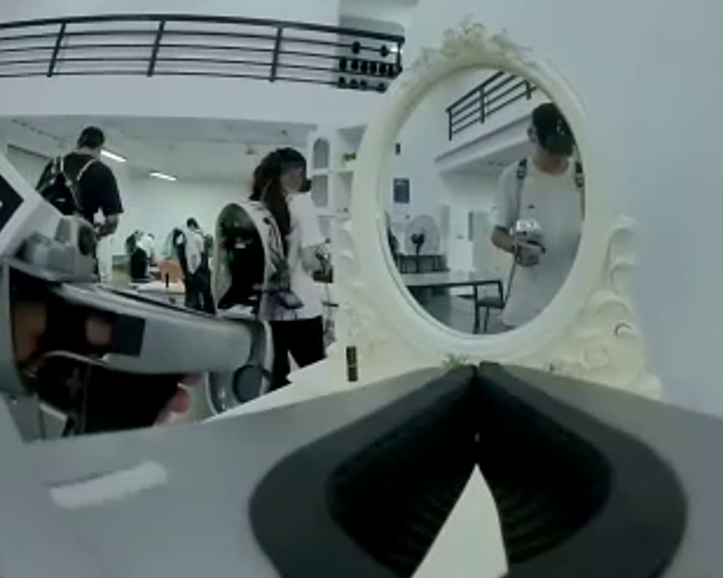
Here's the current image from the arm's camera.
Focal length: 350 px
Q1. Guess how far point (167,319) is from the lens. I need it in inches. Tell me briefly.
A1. About 7.1 in.

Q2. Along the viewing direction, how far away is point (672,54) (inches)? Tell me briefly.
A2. Approximately 18.1 in.

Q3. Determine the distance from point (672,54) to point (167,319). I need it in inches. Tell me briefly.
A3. Looks like 38.2 in.

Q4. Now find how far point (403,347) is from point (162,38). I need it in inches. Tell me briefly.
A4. About 194.0 in apart.

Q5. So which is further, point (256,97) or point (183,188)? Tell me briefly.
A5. Point (183,188) is deeper.

